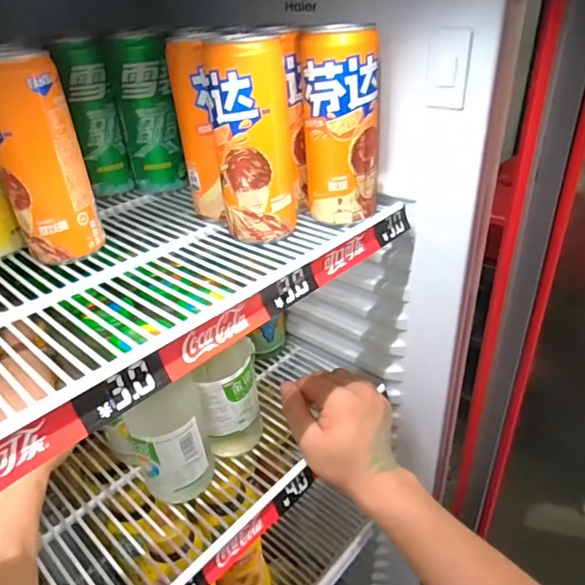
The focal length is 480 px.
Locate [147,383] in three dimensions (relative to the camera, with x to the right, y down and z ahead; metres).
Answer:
(-0.078, 0.049, 0.257)

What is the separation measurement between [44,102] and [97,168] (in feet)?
0.516

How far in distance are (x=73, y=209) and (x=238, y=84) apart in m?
0.152

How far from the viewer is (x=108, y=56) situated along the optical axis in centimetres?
44.2

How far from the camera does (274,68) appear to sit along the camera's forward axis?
0.328m

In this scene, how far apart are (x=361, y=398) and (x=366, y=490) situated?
0.077m

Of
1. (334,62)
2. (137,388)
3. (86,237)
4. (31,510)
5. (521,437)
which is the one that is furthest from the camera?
(521,437)

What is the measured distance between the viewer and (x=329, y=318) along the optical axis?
0.550 m

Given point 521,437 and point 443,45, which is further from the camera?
point 521,437

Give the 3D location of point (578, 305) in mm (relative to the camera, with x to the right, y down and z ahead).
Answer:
(907, 40, 1517)

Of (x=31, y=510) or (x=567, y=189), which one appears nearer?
(x=31, y=510)

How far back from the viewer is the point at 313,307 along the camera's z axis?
56.1 centimetres

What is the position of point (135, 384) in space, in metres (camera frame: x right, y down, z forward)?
(-0.083, 0.048, 0.253)

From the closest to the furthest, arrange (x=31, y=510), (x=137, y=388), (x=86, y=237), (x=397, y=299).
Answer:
(x=137, y=388) < (x=31, y=510) < (x=86, y=237) < (x=397, y=299)

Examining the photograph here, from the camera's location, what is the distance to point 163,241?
1.319 ft

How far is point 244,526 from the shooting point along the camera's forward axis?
1.300ft

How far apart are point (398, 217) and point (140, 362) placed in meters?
0.250

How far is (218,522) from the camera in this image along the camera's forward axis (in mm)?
491

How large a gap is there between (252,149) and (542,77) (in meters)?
0.204

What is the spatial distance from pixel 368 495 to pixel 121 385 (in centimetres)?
25.9

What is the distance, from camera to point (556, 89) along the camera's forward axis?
1.034 ft

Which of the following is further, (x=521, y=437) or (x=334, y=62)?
(x=521, y=437)

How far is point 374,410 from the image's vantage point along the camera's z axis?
1.427 ft
